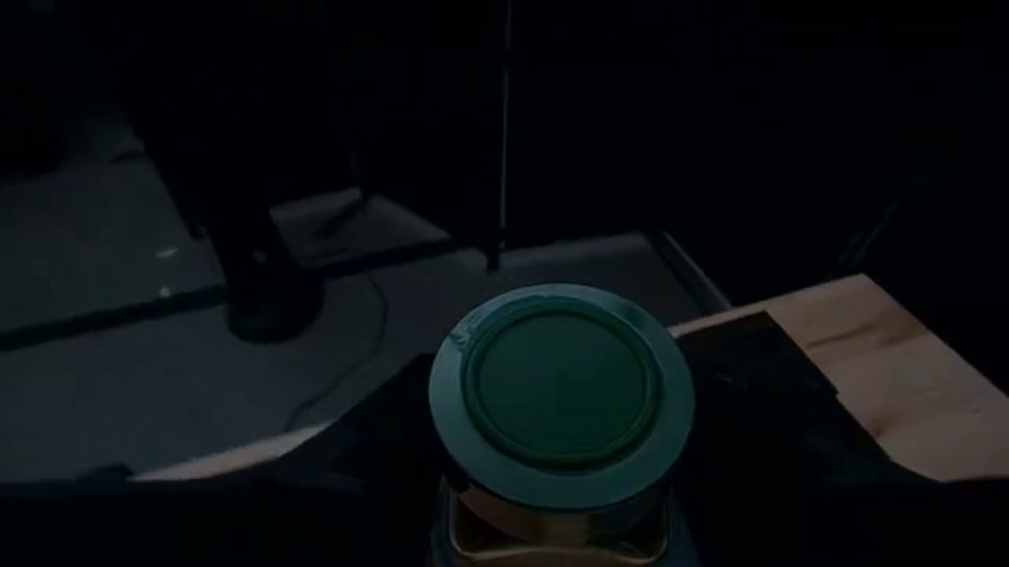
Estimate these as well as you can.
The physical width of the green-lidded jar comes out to 4.0 cm.
